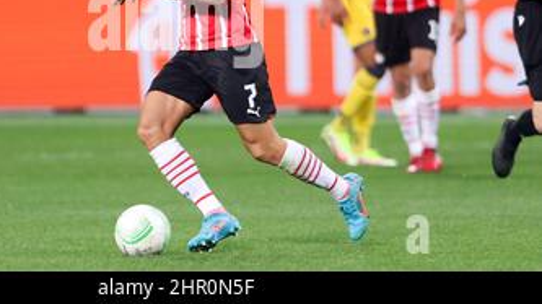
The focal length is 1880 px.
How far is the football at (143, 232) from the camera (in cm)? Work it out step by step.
Edge pixels: (114, 229), (171, 229)
Real size ≈ 30.3 cm
Apparent size = 171 − 114 = 57 px
Distance from the camera = focal length × real size / apparent size = 1880 × 30.3 / 57 = 999.4 cm
